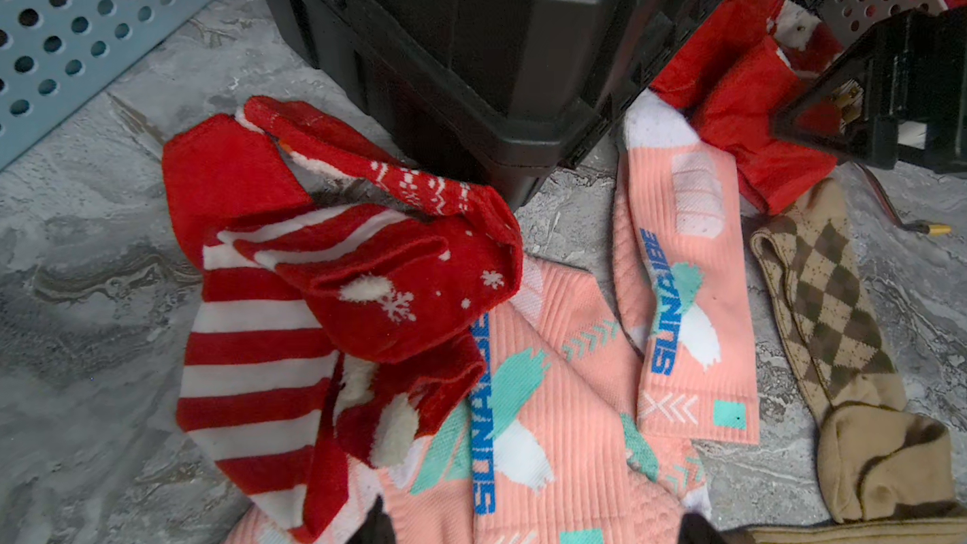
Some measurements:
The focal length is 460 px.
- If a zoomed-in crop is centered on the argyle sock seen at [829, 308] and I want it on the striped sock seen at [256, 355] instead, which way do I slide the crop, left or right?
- Left
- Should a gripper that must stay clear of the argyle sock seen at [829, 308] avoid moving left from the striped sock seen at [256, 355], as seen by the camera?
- No
